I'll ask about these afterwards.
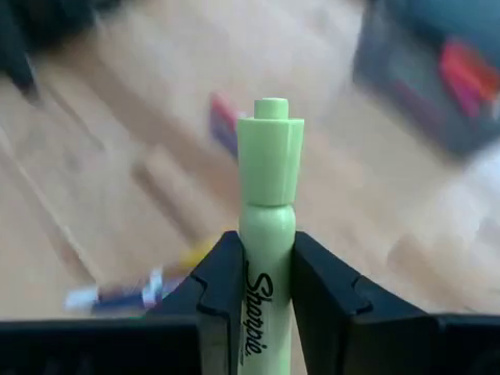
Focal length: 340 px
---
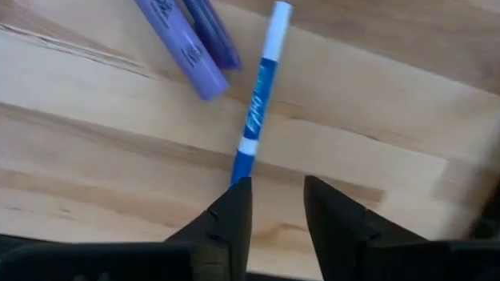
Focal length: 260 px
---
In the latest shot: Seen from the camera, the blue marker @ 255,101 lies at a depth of 155 millimetres.
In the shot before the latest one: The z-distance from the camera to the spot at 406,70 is 408 millimetres.
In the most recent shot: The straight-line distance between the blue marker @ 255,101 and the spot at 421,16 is 115 millimetres.
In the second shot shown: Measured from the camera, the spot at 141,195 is 180 millimetres away.
